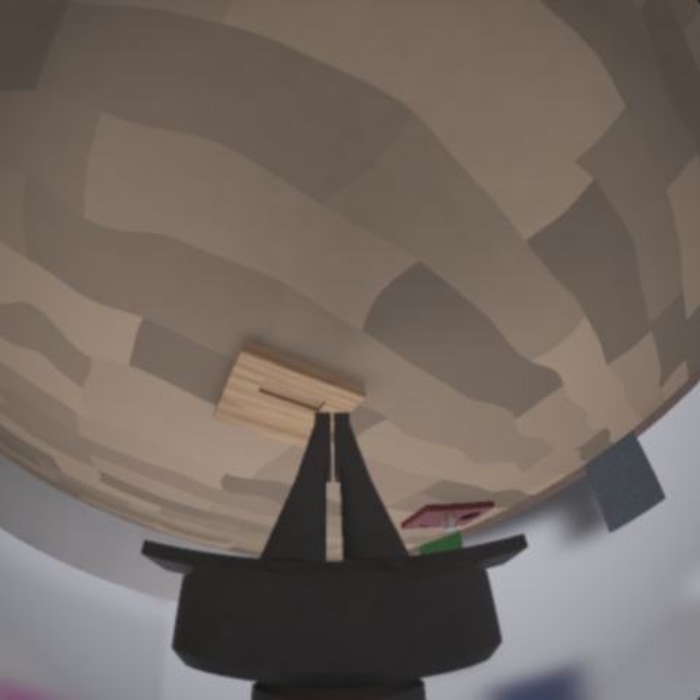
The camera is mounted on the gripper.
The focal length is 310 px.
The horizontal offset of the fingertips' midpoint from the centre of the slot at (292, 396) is 26 mm.
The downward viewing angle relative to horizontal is 48 degrees.
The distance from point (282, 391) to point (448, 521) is 290 mm.
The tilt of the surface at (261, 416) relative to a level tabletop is 0 degrees.
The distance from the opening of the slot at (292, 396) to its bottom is 3 mm.
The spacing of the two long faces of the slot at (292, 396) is 11 mm.
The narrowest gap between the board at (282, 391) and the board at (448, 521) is 194 mm.
